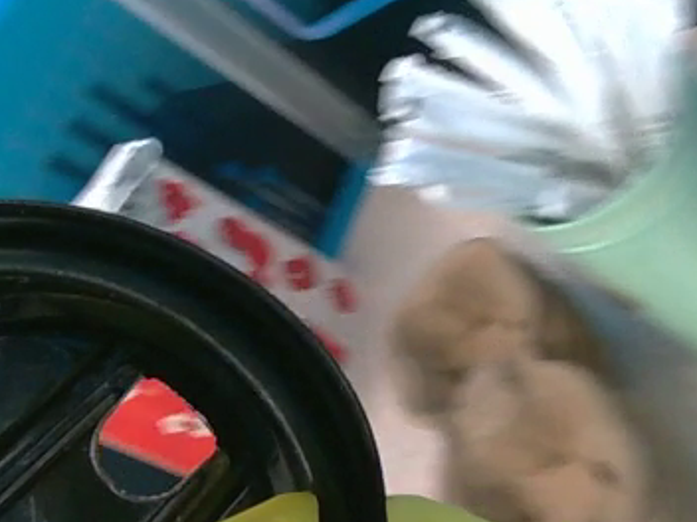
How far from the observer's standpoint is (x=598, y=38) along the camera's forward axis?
0.344 m

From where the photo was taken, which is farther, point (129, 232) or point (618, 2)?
point (618, 2)

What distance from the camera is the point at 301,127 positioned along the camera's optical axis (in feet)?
2.995

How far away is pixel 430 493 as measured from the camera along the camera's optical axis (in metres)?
0.552

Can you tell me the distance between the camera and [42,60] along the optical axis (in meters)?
0.761

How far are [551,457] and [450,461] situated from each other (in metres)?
0.052

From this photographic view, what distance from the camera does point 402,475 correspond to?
58.7 cm

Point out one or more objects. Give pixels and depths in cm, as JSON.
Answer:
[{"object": "lid", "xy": [4, 437], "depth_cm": 10.2}]

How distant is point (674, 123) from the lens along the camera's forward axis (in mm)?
317

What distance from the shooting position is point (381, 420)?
2.102ft

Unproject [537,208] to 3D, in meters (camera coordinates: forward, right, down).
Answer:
(0.370, 0.090, -0.025)

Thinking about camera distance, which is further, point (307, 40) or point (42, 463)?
point (307, 40)

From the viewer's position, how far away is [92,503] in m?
0.103

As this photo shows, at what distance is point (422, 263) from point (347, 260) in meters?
0.138

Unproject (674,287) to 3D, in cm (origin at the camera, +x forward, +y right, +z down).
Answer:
(36.2, 15.2, 1.2)

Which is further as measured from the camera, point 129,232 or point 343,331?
point 343,331

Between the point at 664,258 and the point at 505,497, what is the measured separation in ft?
0.500

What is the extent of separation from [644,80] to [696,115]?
35 millimetres
